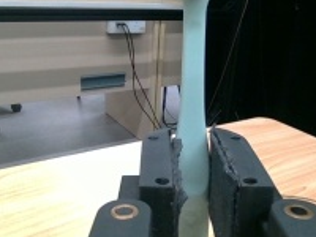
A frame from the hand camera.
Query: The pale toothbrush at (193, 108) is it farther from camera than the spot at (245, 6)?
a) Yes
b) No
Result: b
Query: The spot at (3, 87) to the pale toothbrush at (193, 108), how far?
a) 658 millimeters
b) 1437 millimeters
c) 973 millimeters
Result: b
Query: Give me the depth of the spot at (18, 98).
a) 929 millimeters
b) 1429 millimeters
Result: b
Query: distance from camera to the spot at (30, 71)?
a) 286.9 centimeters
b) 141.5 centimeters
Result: b
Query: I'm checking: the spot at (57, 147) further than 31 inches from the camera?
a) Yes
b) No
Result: a
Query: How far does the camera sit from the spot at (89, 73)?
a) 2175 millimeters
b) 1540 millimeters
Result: b
